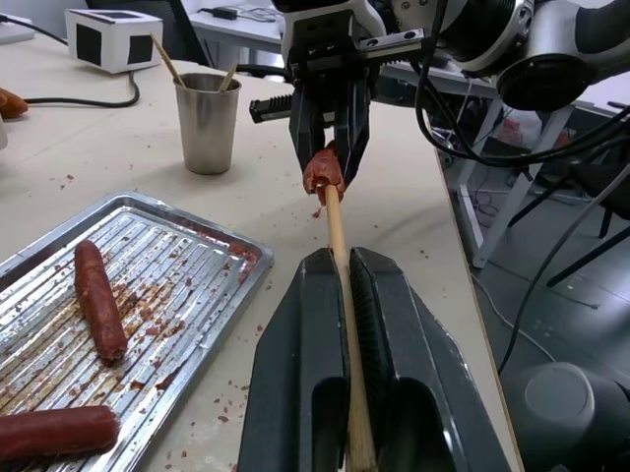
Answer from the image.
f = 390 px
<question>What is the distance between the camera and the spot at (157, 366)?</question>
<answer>211 millimetres</answer>
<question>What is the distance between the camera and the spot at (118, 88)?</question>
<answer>559 millimetres</answer>
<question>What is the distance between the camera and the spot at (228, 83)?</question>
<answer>364 millimetres</answer>
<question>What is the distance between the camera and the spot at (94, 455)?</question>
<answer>171 millimetres</answer>
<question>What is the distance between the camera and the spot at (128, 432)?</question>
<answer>179 millimetres</answer>
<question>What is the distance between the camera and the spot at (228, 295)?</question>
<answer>259 millimetres</answer>
